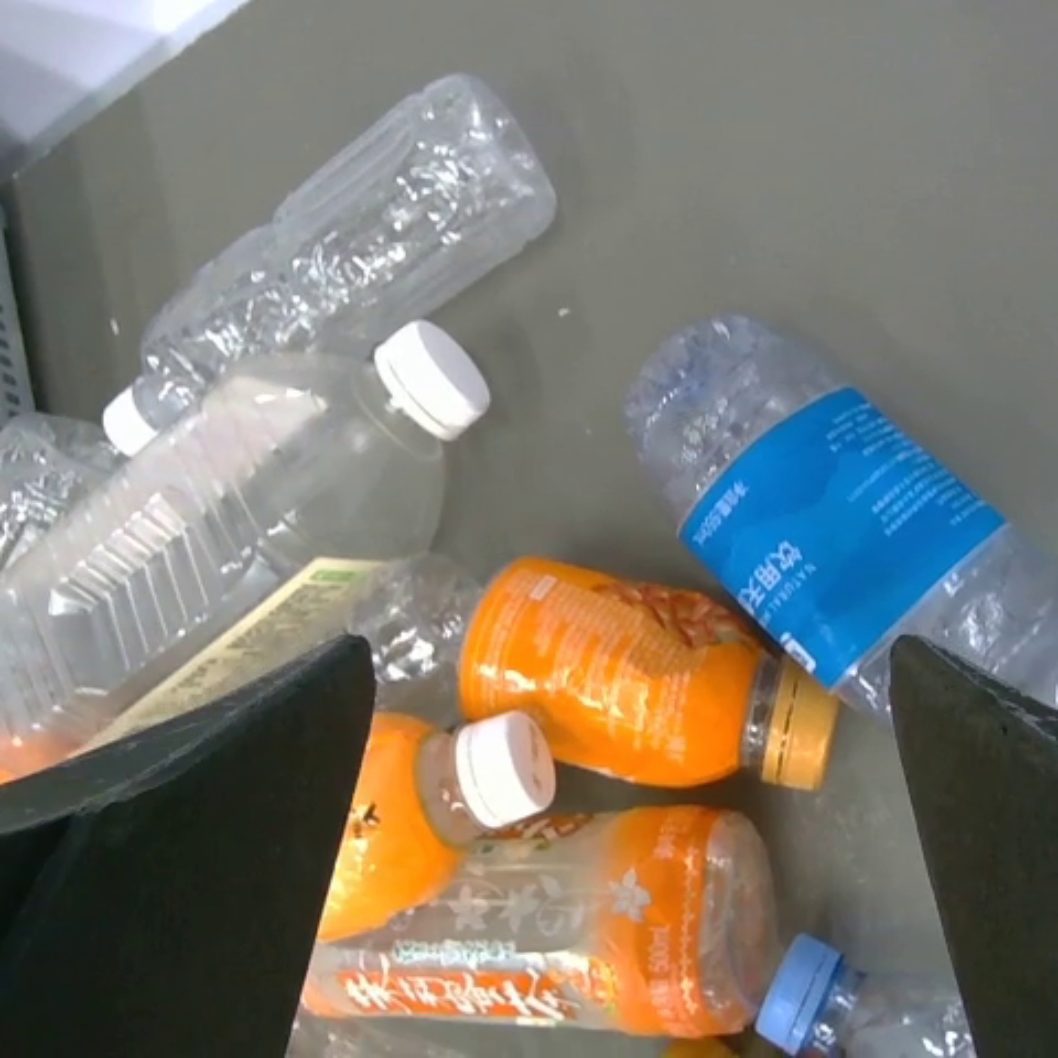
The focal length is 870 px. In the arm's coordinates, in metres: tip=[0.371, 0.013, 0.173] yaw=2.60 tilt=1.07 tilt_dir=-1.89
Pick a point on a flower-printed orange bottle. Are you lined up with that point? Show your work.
Flower-printed orange bottle: at (624, 920)
Going straight down, the gripper lands at: (786, 660)
Error right in the picture ≈ -0.041 m
Error up in the picture ≈ -0.073 m
Picture right, in the arm's axes = (cos(yaw), sin(yaw)) = (cos(2.60), sin(2.60)) = (-0.857, 0.516)
Picture up, in the arm's axes = (-sin(yaw), cos(yaw)) = (-0.516, -0.857)
Move = error right × picture right + error up × picture up = -0.041 × (-0.857, 0.516) + (-0.073) × (-0.516, -0.857) = (0.073, 0.041) m
New position = tip + move = (0.371, 0.013) + (0.073, 0.041) = (0.444, 0.054) m
Length of the move = √(0.073² + 0.041²) = 0.084 m
Lined up (within 0.02 m)? 0.084 ≥ 0.02, so no
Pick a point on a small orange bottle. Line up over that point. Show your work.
Small orange bottle: at (435, 792)
Going straight down, the gripper lands at: (786, 660)
Error right in the picture ≈ -0.089 m
Error up in the picture ≈ -0.037 m
Picture right, in the arm's axes = (cos(yaw), sin(yaw)) = (cos(2.60), sin(2.60)) = (-0.857, 0.516)
Picture up, in the arm's axes = (-sin(yaw), cos(yaw)) = (-0.516, -0.857)
Move = error right × picture right + error up × picture up = -0.089 × (-0.857, 0.516) + (-0.037) × (-0.516, -0.857) = (0.095, -0.014) m
New position = tip + move = (0.371, 0.013) + (0.095, -0.014) = (0.466, -0.001) m
Length of the move = √(0.095² + (-0.014)²) = 0.096 m
Lined up already (within 0.02 m)? 0.096 ≥ 0.02, so no
